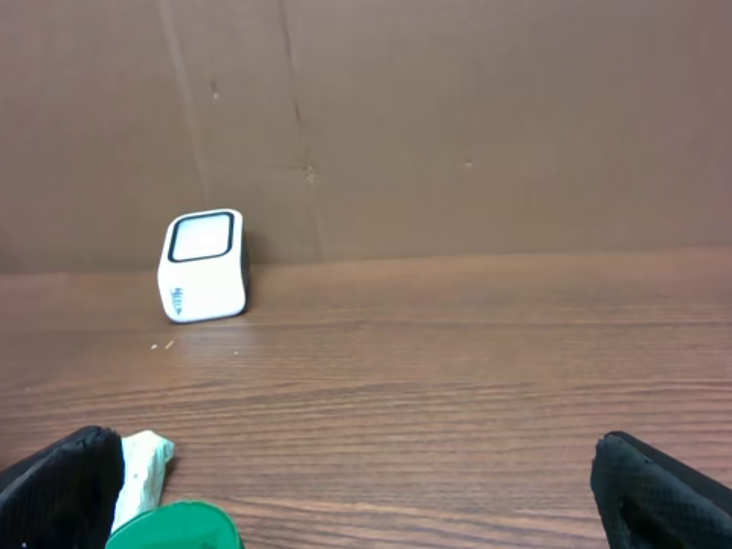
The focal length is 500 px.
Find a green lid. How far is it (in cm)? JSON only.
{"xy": [188, 525], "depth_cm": 20.4}
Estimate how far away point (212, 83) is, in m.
0.584
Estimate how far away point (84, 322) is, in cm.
57.5
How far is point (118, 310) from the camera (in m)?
0.595
